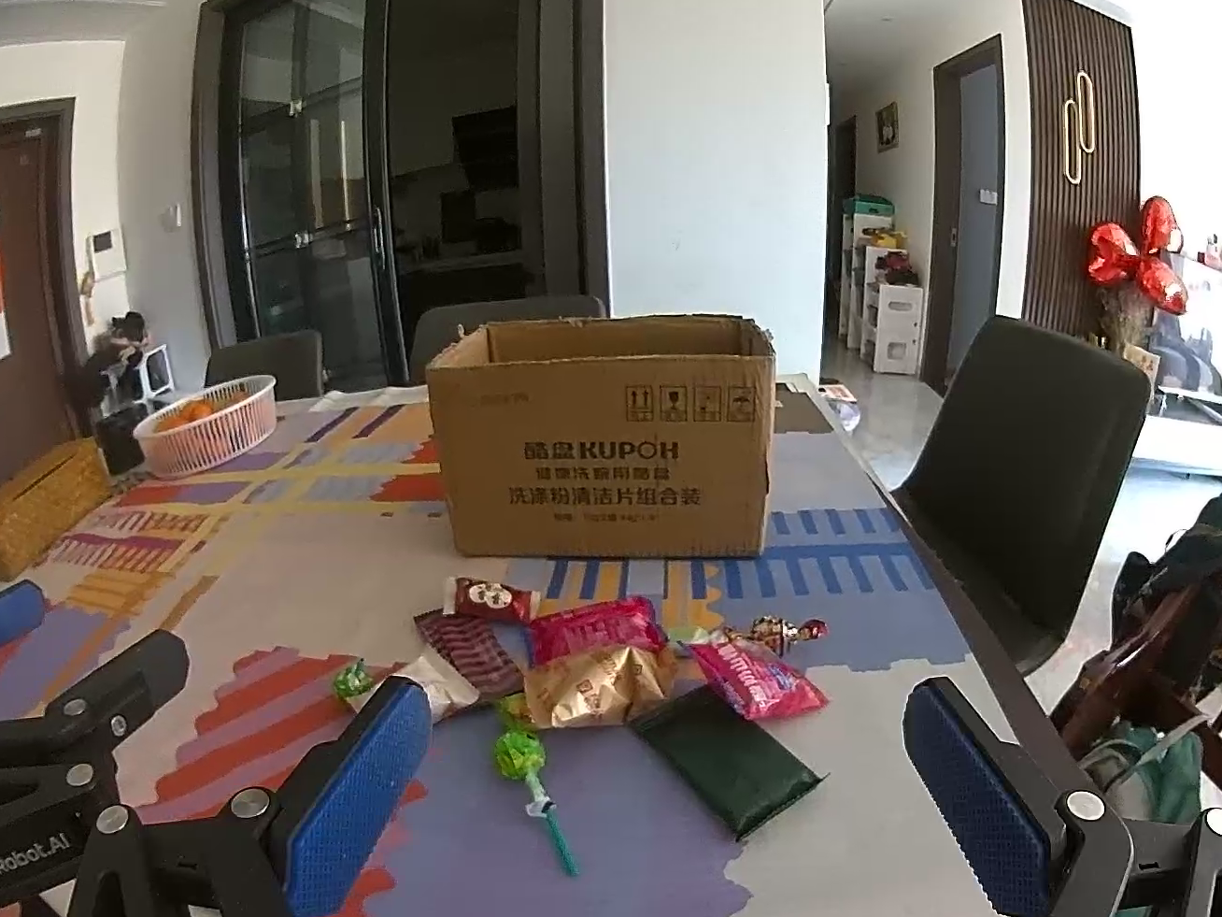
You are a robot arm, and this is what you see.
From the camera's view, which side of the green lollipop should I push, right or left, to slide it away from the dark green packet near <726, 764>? Right.
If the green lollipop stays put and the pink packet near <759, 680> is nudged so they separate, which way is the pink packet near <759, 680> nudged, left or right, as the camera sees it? Right.
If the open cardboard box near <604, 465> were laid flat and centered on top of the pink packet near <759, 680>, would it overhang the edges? Yes.
